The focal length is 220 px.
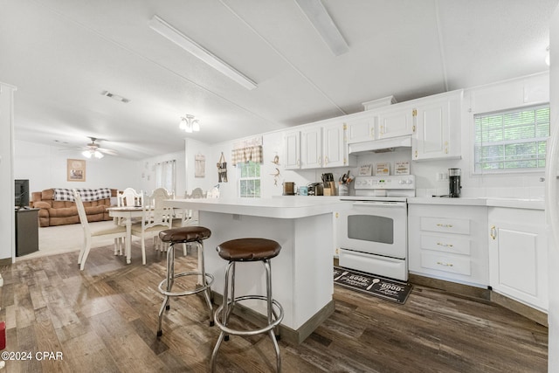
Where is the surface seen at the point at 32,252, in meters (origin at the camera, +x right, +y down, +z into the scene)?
(-3.98, 1.07, 3.53)

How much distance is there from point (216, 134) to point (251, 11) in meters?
3.61

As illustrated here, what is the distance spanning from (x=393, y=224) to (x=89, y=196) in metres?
8.77

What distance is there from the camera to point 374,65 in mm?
2297

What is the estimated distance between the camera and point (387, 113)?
9.34ft

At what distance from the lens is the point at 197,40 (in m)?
2.02

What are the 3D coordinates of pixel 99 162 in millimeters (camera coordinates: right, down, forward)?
(-6642, -868, 8055)

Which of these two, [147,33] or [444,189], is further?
[444,189]

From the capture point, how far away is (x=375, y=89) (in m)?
2.76

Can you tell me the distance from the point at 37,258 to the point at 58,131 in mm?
3687

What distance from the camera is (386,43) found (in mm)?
1967

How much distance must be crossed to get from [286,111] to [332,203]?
2.54 meters

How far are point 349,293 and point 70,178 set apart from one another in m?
9.47

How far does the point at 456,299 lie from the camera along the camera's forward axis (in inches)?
83.5

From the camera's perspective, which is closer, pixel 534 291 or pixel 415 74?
pixel 534 291

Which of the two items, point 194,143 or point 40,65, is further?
point 194,143

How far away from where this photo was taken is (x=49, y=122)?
475 cm

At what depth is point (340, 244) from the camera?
9.73 feet

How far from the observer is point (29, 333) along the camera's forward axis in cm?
156

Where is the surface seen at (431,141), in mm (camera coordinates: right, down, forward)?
(1788, -525, 2580)

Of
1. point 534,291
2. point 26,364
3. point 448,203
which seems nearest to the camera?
point 26,364

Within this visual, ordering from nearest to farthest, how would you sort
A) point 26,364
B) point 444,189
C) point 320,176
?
point 26,364, point 444,189, point 320,176

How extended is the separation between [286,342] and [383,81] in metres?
2.80
